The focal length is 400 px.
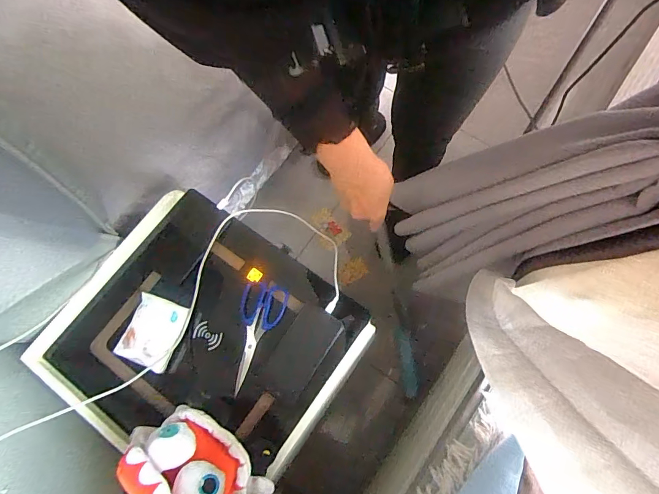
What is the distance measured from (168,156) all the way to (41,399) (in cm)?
51.2

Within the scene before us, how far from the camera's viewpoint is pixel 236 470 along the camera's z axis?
51.6 centimetres

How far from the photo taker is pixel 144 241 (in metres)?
0.756

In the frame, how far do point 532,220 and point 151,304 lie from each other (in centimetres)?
59.3

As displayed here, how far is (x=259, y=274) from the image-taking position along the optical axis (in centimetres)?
71.8

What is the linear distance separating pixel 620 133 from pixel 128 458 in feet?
2.000

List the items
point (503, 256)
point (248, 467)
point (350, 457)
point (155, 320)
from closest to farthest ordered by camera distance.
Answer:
1. point (248, 467)
2. point (503, 256)
3. point (155, 320)
4. point (350, 457)

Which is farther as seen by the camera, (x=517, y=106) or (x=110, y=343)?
(x=517, y=106)

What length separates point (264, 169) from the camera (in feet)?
3.682

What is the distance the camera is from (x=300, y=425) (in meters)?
0.623

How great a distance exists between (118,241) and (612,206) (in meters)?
0.750

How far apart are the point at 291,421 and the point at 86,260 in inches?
16.77

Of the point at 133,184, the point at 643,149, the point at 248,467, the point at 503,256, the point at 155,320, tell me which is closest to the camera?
the point at 643,149

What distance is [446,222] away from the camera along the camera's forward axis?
69.7cm

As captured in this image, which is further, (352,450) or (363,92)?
(352,450)

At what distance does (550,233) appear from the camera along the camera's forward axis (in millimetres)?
495

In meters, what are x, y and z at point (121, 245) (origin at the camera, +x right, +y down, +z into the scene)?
(-0.364, -0.002, 0.735)

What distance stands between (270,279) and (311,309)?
9.0 centimetres

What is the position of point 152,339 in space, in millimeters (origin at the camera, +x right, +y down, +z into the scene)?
(-277, 146, 655)

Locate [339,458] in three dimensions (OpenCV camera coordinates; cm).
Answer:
(2.5, 49.6, 94.9)

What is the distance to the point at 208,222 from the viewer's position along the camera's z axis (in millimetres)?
763

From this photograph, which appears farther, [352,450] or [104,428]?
[352,450]

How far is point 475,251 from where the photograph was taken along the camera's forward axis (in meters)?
0.665
